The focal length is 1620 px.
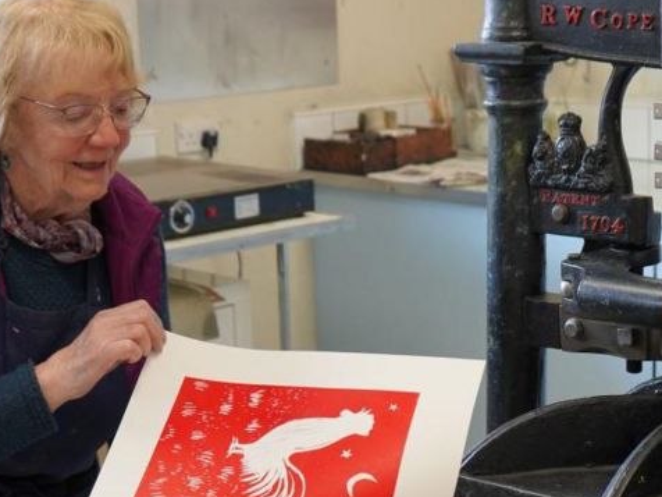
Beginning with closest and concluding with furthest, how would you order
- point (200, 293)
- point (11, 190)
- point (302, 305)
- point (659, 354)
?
point (659, 354), point (11, 190), point (200, 293), point (302, 305)

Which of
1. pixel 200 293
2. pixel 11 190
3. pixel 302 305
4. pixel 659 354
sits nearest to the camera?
pixel 659 354

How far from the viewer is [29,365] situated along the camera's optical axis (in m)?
1.68

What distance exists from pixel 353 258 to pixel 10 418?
2820 mm

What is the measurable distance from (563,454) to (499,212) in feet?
0.91

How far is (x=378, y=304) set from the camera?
4414mm

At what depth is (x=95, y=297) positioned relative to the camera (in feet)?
5.99

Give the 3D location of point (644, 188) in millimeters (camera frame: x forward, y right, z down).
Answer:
(3981, 776, -149)

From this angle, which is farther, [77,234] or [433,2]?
[433,2]

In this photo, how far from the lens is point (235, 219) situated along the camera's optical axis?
3525mm

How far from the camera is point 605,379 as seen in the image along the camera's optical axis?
3.91 meters

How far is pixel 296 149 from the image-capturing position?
14.6 ft

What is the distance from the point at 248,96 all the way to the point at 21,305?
2.57 metres

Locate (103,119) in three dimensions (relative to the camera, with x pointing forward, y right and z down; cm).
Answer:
(172, -24, -13)

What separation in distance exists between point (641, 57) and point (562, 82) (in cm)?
323

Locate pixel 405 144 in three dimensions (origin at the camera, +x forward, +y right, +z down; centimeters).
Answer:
(446, 20, -29)

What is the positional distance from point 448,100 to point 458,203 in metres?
0.79

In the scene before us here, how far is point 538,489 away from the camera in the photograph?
1.49 m

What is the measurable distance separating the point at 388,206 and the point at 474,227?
0.94 ft

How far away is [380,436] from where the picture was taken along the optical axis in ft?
4.89

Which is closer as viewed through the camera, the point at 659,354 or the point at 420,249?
the point at 659,354

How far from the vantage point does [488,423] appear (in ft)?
5.71

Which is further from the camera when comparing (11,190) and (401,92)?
(401,92)
